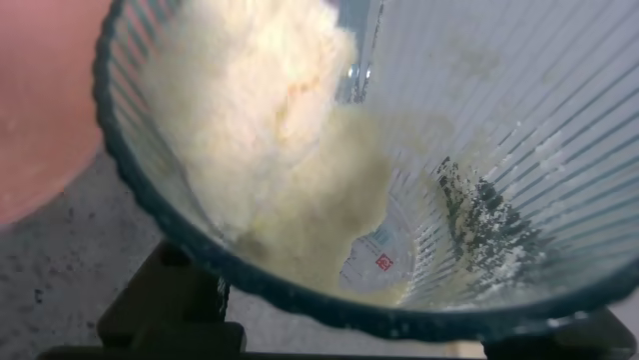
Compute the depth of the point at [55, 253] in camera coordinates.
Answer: 15.1 centimeters
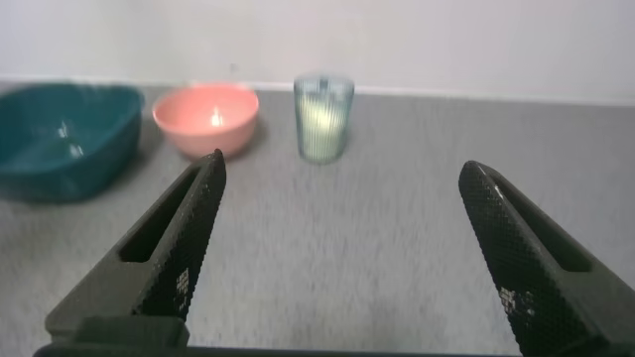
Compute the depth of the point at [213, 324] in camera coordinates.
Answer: 29.5 centimeters
